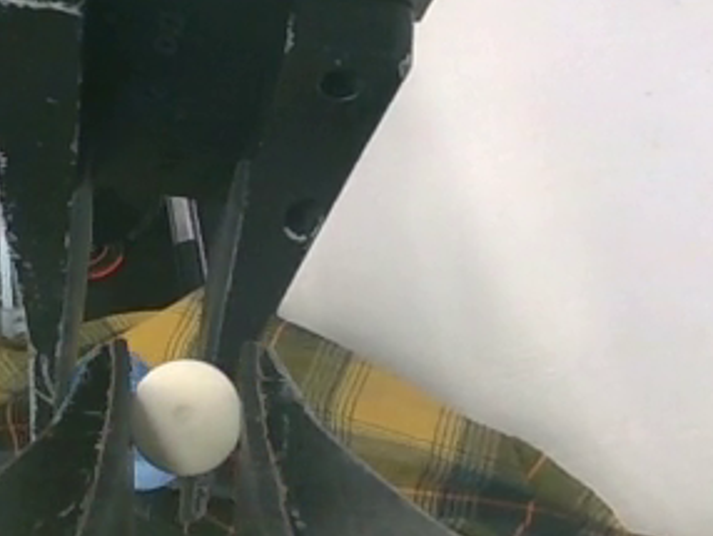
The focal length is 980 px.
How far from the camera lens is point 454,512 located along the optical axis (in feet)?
1.430

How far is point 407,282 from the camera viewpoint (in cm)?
53.6

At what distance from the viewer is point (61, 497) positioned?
3.36 inches

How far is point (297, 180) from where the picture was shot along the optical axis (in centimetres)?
18.3

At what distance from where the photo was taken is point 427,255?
54.1 centimetres

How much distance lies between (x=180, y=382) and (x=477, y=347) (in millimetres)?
398

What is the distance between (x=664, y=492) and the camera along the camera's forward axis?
465 mm

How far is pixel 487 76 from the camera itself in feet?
1.937

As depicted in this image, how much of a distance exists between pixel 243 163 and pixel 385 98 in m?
0.036

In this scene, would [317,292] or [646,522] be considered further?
[317,292]

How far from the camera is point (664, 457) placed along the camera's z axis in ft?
1.547

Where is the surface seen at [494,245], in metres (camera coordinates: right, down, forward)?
(0.072, -0.012, 0.537)

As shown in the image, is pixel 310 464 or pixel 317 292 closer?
pixel 310 464

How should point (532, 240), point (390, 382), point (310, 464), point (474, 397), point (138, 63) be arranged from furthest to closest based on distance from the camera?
point (532, 240), point (474, 397), point (390, 382), point (138, 63), point (310, 464)

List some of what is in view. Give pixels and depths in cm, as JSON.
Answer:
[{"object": "single white cap", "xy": [193, 422], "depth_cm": 12.1}]

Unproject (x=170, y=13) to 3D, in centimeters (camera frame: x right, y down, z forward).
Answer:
(-3.2, -4.4, 16.6)

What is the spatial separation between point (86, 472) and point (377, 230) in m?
0.466

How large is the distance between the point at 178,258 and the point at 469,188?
0.170 meters
